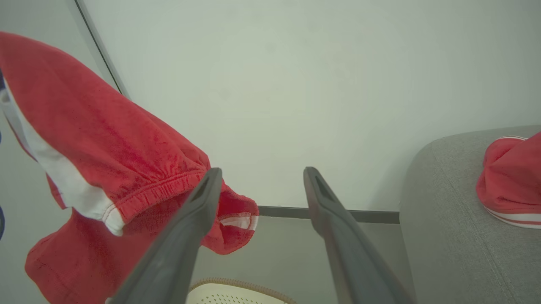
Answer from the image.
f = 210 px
[request] Please compute the straight-line distance between the point at (x=437, y=228) and the hanging garment at (x=106, y=139). Measure in inches.
[reply] Approximately 16.6in.
[request] If I'm looking through this camera, how far away is the point at (x=208, y=38) in inches?
[reply] Approximately 21.4in.
[request] How far back from the lens is the hanging garment at (x=106, y=139) in inches?
[reply] Approximately 5.9in.
[request] What's the distance to the point at (x=110, y=108) from the camera position in inches?
[reply] Approximately 6.0in.
[request] Tell me the distance from the viewpoint to the point at (x=430, y=115). Measure in inches.
[reply] Approximately 18.3in.
